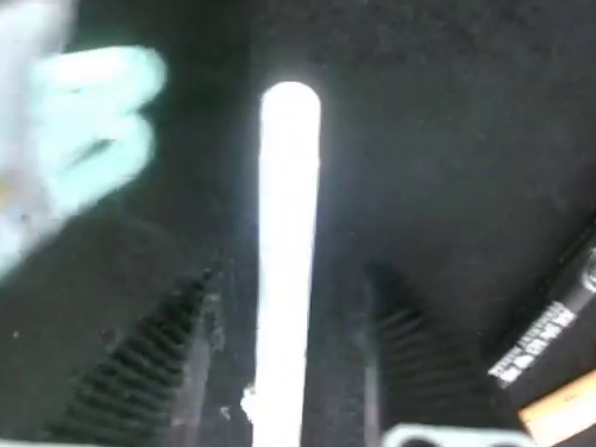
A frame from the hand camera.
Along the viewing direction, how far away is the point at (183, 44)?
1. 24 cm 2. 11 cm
2
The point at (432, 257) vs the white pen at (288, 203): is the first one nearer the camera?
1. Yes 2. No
2
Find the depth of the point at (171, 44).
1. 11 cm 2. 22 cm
1
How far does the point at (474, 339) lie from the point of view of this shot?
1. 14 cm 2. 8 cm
1
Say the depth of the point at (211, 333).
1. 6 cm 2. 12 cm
2
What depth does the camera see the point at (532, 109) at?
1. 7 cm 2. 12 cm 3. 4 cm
2
